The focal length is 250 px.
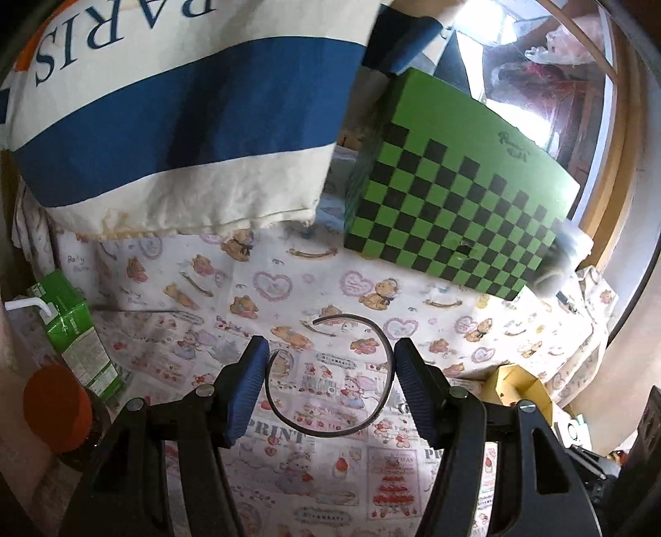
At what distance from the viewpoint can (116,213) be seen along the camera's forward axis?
0.129 metres

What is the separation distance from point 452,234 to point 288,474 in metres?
0.217

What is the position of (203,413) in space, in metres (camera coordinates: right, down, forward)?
(-0.037, 0.041, 0.061)

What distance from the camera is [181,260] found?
0.214 meters

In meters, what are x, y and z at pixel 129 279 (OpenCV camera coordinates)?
(-0.223, 0.004, 0.222)

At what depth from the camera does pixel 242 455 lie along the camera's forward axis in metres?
0.152

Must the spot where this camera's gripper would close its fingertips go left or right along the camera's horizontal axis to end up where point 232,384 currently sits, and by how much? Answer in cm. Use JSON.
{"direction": "left", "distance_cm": 3.2}

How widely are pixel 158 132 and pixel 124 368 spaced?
0.686 ft

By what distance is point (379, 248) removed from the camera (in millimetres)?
176

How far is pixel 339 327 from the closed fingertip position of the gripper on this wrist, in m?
0.118

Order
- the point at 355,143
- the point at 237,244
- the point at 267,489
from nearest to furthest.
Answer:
the point at 267,489, the point at 237,244, the point at 355,143

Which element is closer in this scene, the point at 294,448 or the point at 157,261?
the point at 294,448

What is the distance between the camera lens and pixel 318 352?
0.883 ft

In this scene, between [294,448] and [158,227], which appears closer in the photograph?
[158,227]

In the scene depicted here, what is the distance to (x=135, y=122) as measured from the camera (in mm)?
96

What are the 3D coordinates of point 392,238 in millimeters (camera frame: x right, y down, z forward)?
(44, -26, 171)

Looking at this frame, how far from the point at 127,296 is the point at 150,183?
0.190 meters

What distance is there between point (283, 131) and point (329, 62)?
0.047 metres

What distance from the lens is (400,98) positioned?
0.384ft

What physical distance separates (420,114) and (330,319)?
18.8cm

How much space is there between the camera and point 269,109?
104 mm

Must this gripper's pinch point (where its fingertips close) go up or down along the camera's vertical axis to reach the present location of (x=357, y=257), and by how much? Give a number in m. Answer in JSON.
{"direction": "up", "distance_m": 0.049}

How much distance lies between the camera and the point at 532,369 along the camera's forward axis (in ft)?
0.951

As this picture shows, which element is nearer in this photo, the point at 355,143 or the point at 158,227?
the point at 158,227

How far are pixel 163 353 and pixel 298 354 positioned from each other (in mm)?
144

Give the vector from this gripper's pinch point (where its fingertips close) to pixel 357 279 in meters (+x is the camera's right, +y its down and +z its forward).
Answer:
(0.025, -0.031, 0.085)

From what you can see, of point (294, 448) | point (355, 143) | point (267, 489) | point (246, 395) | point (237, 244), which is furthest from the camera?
point (355, 143)
